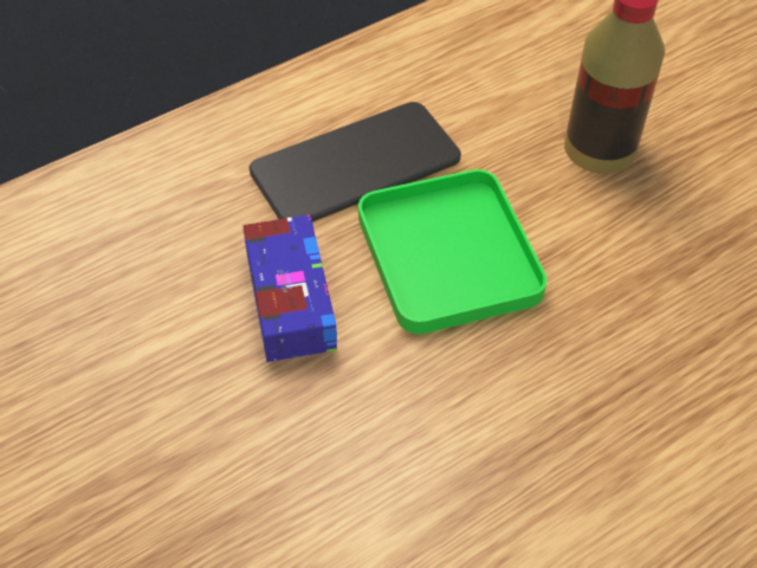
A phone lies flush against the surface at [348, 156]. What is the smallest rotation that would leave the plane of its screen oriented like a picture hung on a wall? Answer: about 90°
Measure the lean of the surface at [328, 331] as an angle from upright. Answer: about 2°
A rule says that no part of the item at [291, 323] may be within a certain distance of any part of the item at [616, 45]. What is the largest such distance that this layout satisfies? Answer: about 22.0cm
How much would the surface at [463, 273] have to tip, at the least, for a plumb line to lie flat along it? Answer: about 90°
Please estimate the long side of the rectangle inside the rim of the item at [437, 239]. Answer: about 12.1cm
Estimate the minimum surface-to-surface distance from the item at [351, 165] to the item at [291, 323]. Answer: about 1.4cm
